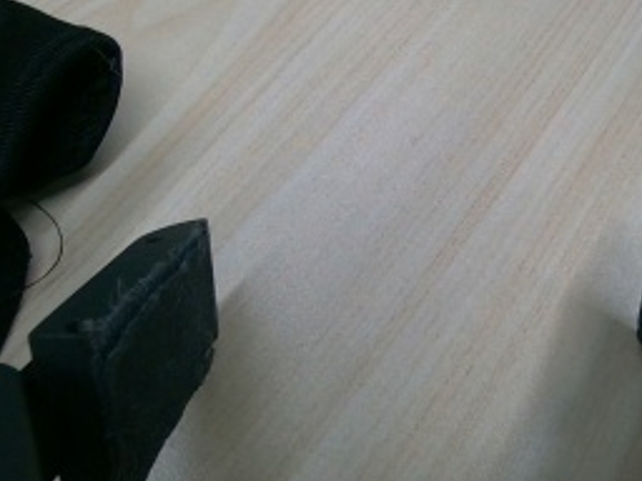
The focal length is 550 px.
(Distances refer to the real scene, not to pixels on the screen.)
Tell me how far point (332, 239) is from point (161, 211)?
37 mm

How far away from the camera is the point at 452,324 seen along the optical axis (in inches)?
4.10

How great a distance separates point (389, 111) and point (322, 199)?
2.8cm

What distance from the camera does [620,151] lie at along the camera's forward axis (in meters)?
0.117

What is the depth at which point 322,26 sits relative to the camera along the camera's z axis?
14.0cm

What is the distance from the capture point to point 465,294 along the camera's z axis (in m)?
0.106

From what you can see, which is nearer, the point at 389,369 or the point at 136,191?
the point at 389,369

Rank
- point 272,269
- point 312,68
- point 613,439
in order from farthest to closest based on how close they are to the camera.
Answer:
1. point 312,68
2. point 272,269
3. point 613,439

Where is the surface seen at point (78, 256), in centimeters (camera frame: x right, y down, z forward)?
(-4.9, 0.3, 11.8)

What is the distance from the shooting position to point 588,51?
12.9 centimetres

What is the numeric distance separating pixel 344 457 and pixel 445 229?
0.049 m

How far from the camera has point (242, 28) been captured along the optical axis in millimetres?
142

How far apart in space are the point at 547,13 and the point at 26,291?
13.9 cm

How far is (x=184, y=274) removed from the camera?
8.0cm

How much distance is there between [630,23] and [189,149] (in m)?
0.116

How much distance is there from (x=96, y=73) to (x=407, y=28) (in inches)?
2.94

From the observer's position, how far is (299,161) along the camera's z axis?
123 millimetres

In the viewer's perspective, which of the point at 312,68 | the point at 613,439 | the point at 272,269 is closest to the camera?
the point at 613,439

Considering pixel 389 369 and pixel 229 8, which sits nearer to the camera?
pixel 389 369

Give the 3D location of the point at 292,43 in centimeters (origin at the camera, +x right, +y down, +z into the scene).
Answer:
(-0.7, -5.0, 13.8)

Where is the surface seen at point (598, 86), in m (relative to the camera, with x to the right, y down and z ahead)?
(0.068, -0.038, 0.125)

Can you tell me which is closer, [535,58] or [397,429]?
[397,429]

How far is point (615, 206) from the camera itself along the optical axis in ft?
0.364
